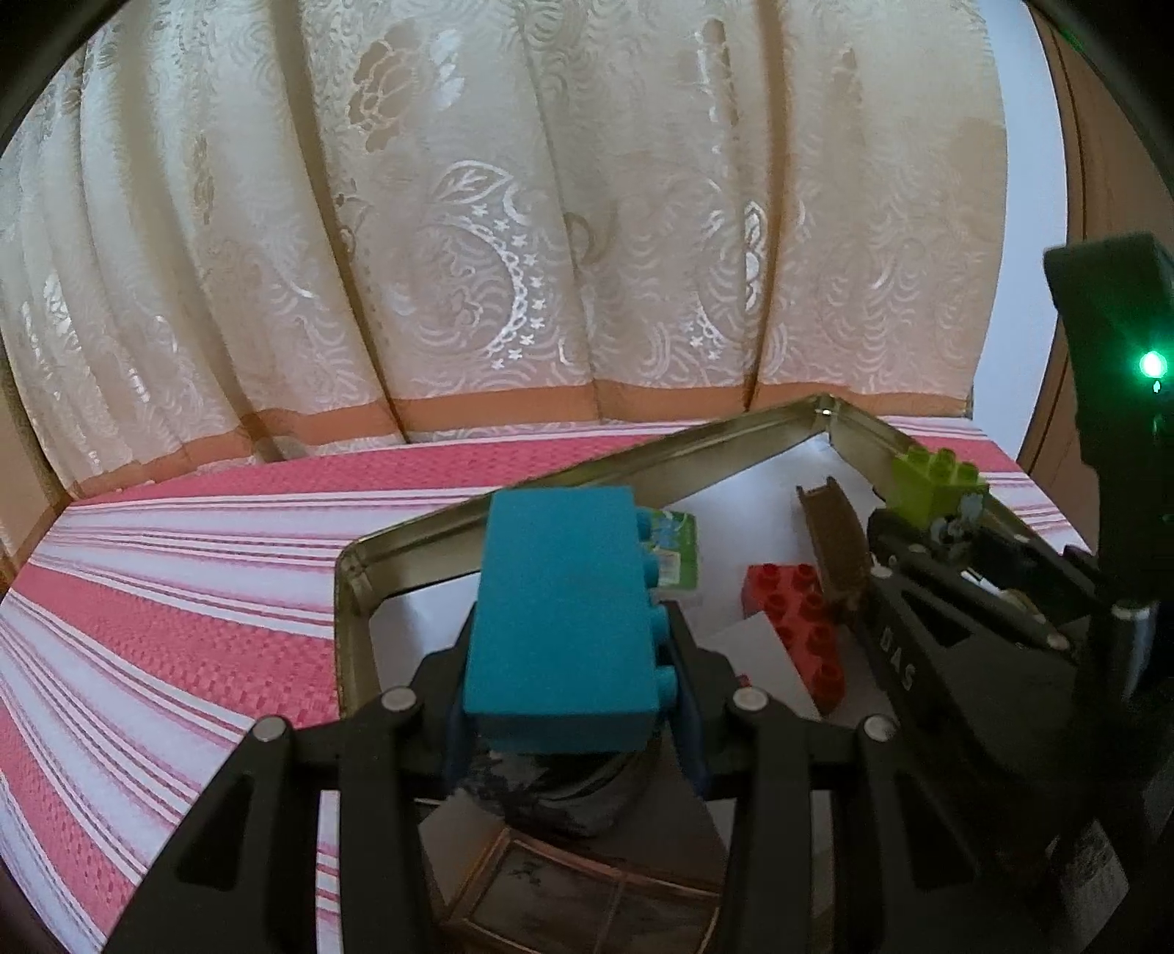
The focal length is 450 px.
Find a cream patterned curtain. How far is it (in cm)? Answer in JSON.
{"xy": [514, 221], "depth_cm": 22.9}
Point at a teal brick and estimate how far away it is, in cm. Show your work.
Location: (562, 624)
Endpoints: (472, 621), (665, 621)
Apparent size = 665 - 472 = 193 px
Actual size ≈ 4.2 cm
Depth = focal length · actual size / apparent size = 450 · 4.2 / 193 = 9.8 cm
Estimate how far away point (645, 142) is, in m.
0.201
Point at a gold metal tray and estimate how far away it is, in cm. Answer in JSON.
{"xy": [353, 588], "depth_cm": 16.5}
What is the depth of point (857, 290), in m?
0.247
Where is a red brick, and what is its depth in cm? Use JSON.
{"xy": [797, 624], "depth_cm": 14.8}
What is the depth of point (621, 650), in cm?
8.6
